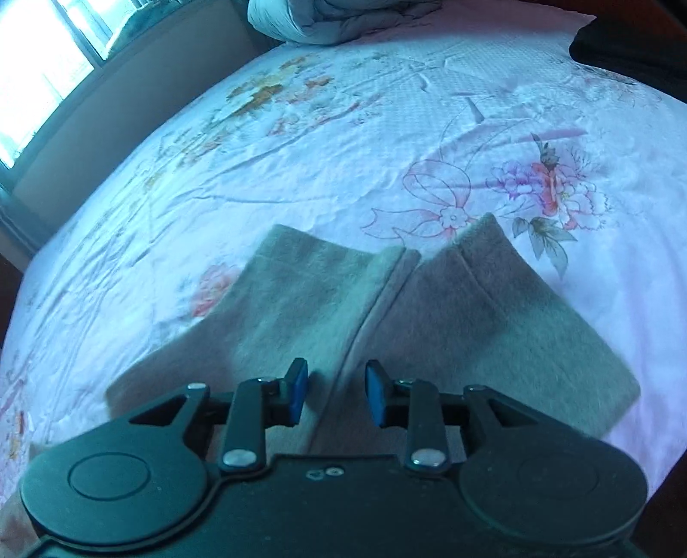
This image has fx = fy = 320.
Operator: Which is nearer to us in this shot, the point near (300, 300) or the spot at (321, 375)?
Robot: spot at (321, 375)
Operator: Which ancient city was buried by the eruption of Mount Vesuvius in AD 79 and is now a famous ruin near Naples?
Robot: The city was Pompeii.
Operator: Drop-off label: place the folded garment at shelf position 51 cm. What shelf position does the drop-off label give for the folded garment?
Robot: 51 cm
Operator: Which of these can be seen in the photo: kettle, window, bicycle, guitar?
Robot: Window
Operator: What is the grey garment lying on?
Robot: A floral bed sheet
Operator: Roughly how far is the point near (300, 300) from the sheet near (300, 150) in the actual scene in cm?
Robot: 24.4
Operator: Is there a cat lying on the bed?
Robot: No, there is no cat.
